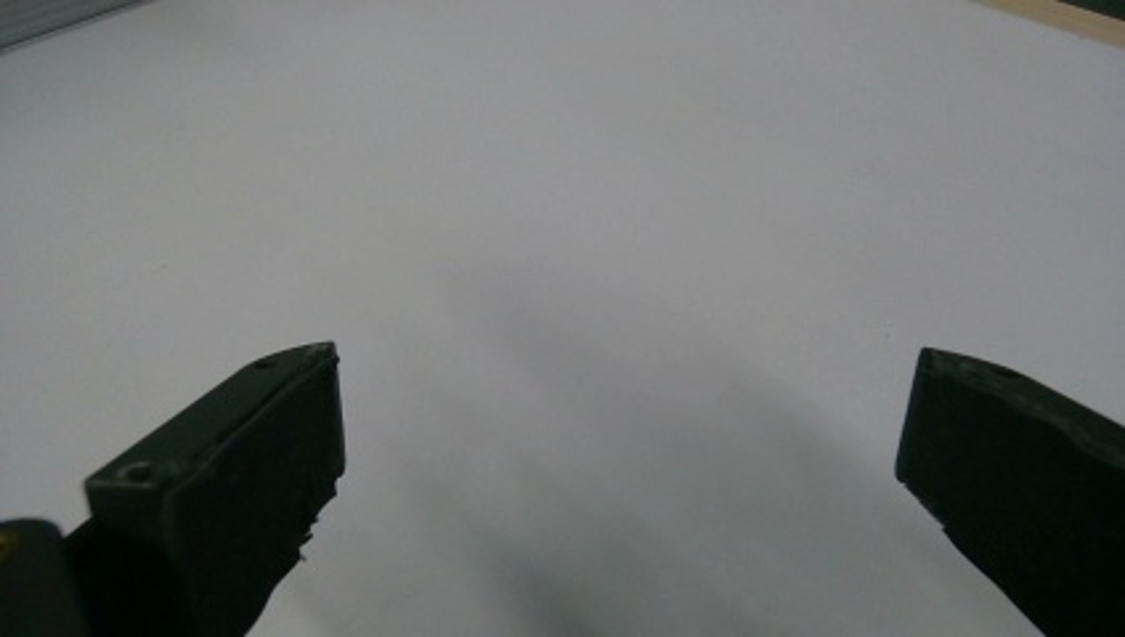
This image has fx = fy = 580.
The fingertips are 4.5cm off the tabletop.
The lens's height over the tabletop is 14.2cm.
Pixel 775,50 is 0.0cm above the tabletop.
